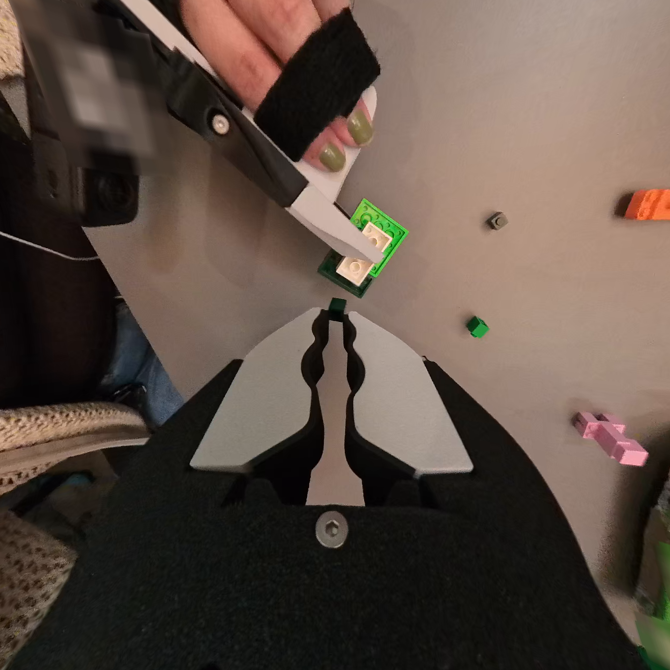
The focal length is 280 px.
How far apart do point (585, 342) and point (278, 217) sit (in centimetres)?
24.9

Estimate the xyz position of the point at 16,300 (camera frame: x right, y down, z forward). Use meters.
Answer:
(-0.273, -0.030, 0.242)

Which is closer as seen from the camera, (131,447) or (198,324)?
(198,324)

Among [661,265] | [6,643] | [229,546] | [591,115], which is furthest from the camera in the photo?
[6,643]

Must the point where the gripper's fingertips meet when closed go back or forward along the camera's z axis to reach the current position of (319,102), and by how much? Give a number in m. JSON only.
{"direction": "back", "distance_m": 0.041}

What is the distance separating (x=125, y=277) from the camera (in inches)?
10.52

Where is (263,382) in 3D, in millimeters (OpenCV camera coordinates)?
(-22, 14, 86)

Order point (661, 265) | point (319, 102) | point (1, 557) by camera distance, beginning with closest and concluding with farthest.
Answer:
point (319, 102)
point (661, 265)
point (1, 557)

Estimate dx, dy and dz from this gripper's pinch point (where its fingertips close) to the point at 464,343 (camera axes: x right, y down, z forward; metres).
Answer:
(0.105, 0.017, 0.084)

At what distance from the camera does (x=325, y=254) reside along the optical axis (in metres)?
0.221

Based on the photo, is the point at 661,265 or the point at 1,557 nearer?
the point at 661,265

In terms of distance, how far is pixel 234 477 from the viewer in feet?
0.202

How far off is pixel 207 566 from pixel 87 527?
262.0 centimetres

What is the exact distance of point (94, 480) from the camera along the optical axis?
5.514ft

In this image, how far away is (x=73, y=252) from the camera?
27.1 cm

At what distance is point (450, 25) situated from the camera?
15.5 centimetres

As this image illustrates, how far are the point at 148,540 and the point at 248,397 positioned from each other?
36 millimetres

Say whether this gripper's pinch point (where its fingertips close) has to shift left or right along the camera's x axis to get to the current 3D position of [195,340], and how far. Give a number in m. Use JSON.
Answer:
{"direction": "left", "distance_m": 0.140}

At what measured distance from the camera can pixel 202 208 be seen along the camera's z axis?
0.225 meters

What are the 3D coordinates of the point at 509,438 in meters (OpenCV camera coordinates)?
(0.044, 0.026, 0.070)

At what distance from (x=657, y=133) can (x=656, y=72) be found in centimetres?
2.9

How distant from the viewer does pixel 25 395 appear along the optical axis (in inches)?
10.54

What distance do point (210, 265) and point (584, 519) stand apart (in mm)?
428

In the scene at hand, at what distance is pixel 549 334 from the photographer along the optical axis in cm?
21.1

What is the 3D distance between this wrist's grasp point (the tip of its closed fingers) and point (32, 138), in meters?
0.158

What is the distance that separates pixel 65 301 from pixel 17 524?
0.211 meters

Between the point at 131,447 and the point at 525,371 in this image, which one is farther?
the point at 131,447
